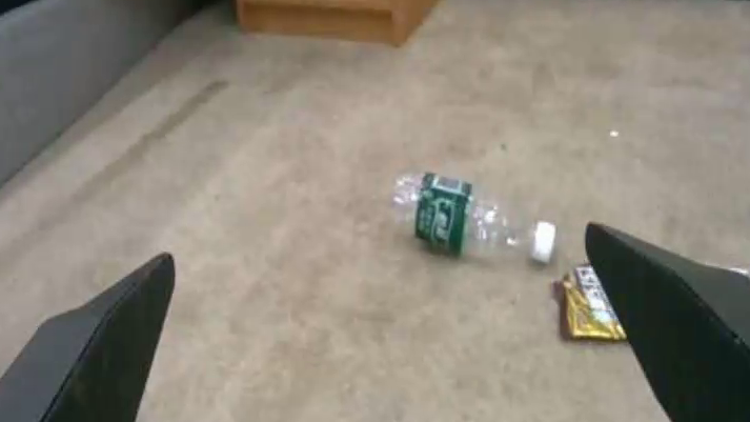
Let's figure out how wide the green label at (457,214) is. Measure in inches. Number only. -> 2.2
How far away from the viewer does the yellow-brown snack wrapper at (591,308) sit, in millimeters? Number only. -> 503
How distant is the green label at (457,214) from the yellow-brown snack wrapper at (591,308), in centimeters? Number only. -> 14.9
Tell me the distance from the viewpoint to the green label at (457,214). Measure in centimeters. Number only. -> 56.1
